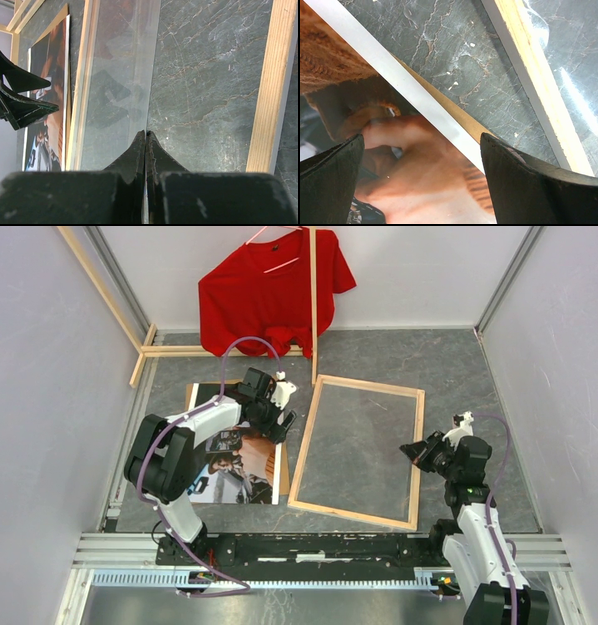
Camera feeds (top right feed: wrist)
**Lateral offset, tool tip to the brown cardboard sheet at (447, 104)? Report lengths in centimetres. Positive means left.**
-2.1

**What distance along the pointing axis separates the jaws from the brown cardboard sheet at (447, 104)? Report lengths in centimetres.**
2.9

